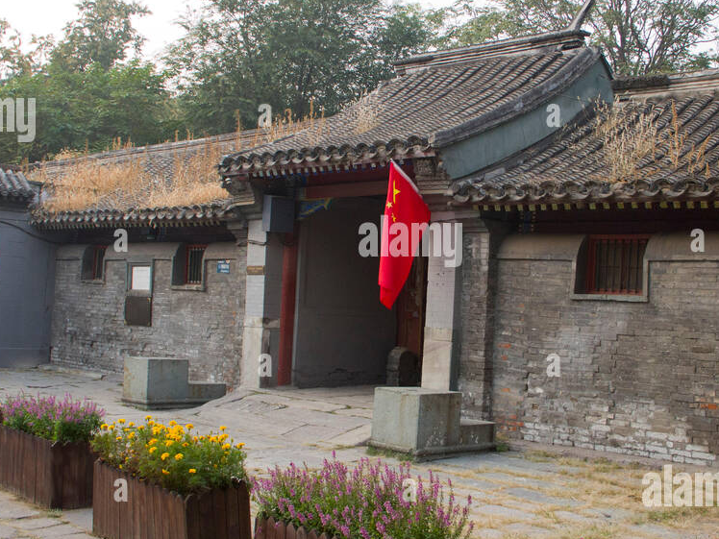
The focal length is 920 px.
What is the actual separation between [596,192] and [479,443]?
9.63ft

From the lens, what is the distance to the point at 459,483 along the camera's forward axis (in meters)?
8.05

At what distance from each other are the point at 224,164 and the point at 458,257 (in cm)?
378

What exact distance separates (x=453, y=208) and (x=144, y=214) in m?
6.21

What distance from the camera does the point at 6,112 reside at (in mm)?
29349

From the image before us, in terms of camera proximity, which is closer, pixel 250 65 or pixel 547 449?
pixel 547 449

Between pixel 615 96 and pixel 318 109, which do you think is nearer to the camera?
pixel 615 96

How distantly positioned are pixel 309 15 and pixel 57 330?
13.7 meters

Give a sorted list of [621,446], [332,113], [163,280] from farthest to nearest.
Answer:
1. [332,113]
2. [163,280]
3. [621,446]

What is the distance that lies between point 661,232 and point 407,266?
9.79 ft

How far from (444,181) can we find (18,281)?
36.0ft

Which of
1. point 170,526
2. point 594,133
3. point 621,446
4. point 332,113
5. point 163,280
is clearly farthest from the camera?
point 332,113

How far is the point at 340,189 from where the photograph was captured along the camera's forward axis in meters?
12.5

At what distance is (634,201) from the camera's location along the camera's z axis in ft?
28.5

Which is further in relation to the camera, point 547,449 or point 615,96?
point 615,96

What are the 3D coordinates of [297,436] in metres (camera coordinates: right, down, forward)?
(-0.71, 1.92, 10.52)

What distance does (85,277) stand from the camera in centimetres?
1782

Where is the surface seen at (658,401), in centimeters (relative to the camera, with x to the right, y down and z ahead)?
(302, 133, 906)

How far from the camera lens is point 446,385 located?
10523 millimetres

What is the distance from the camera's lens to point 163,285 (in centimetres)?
1548

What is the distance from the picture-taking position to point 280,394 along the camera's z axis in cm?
1230

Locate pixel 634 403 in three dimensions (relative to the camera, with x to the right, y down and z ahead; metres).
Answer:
(2.83, 1.37, 9.24)

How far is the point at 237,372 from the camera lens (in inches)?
539
